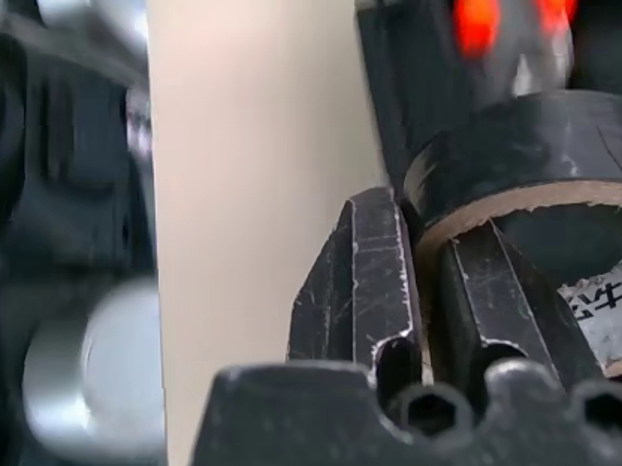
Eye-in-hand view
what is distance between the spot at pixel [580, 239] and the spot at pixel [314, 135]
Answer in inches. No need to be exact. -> Best guess: 3 inches.
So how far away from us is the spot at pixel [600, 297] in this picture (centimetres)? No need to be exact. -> Estimated at 10 centimetres.
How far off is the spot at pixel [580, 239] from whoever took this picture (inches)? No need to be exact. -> Roughly 4 inches.
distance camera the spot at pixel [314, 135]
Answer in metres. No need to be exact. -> 0.17 metres or so.
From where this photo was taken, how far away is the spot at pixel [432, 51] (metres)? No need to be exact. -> It's 0.13 metres away.
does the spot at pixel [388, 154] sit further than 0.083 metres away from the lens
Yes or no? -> Yes.
